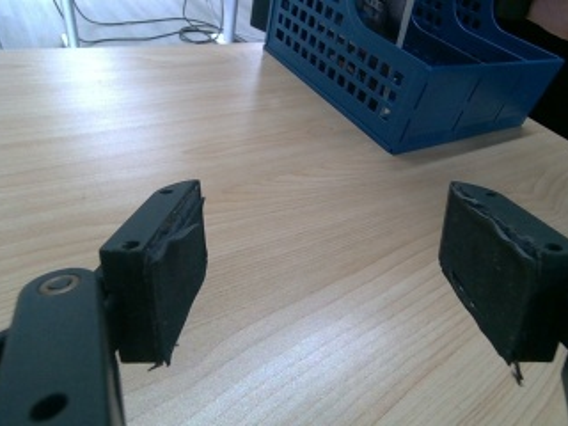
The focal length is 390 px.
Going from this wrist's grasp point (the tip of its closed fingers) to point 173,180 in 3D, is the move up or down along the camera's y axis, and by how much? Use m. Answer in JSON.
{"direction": "up", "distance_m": 0.030}

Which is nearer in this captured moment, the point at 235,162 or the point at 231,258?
the point at 231,258

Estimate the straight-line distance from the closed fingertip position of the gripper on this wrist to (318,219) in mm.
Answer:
170

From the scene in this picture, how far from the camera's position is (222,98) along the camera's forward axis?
0.386m

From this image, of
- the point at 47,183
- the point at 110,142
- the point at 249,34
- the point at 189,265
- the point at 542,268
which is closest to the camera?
the point at 542,268

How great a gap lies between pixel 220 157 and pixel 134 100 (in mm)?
110

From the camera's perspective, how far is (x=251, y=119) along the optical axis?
368mm

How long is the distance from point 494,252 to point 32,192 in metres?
0.267

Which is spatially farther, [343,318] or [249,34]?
[249,34]

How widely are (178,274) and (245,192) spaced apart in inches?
8.04

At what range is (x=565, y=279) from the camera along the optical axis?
7.0cm

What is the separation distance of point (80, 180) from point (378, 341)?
22.0cm

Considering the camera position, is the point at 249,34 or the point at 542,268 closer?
the point at 542,268

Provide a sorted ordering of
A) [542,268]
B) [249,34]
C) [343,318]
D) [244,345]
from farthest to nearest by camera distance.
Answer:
[249,34], [343,318], [244,345], [542,268]

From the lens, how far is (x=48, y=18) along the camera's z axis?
179.6 cm

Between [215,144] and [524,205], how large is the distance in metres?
0.288

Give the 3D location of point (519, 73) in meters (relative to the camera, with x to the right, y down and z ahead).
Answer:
(0.247, -0.147, 0.392)

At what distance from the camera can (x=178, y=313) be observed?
0.287 feet

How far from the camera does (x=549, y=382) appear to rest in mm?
214

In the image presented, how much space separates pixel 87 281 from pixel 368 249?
218 millimetres

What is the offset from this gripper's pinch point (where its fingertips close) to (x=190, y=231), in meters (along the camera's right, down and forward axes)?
(-0.037, -0.002, -0.020)

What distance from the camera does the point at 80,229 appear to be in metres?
0.235

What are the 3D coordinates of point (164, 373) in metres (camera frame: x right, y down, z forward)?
(-0.056, 0.076, 0.183)

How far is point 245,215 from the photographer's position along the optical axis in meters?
0.270

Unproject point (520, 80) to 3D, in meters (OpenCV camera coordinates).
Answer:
(0.258, -0.144, 0.405)

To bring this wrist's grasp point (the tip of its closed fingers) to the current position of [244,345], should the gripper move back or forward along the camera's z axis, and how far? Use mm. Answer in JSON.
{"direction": "forward", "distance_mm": 88}

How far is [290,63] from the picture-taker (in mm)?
467
